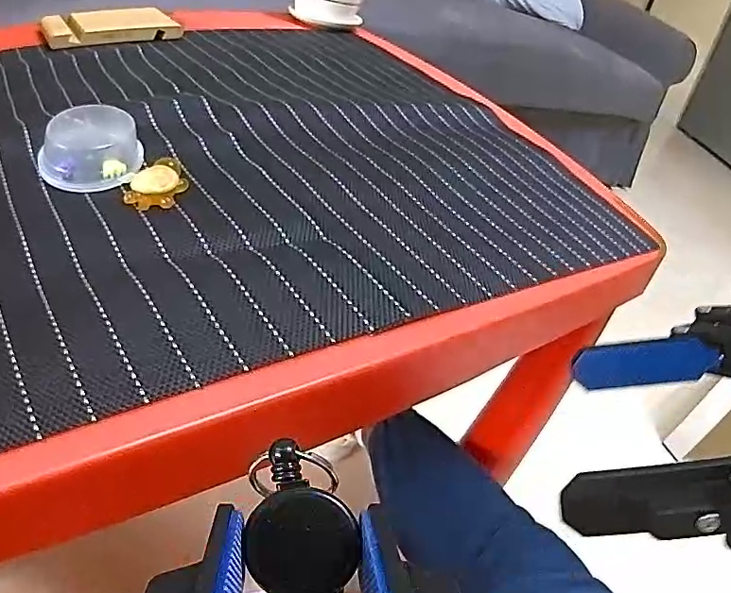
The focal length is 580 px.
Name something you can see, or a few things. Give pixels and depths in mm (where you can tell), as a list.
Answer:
- black striped mat (105,272): 236 mm
- wooden stand (111,26): 461 mm
- black round badge reel (300,543): 110 mm
- upturned clear plastic bowl (90,149)

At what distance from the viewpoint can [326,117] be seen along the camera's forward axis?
0.414 m

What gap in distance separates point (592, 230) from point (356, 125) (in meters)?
0.187

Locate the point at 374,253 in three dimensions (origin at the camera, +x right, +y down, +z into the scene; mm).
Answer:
(5, -22, 295)

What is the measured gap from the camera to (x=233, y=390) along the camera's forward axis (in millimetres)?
204

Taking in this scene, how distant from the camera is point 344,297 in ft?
0.855

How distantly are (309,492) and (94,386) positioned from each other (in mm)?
113

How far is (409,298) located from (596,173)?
1675mm

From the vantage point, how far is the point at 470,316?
277 millimetres

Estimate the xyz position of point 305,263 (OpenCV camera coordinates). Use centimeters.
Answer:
(-2.8, -1.5, 27.2)

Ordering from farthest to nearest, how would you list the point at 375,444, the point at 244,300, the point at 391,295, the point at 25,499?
1. the point at 375,444
2. the point at 391,295
3. the point at 244,300
4. the point at 25,499

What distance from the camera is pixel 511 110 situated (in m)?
1.310

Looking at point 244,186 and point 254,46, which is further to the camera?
point 254,46

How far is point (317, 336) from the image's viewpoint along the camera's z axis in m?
0.237

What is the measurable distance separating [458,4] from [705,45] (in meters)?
2.596

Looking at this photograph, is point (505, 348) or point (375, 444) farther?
point (375, 444)

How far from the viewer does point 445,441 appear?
608 millimetres

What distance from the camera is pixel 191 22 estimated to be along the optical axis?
1.834 feet
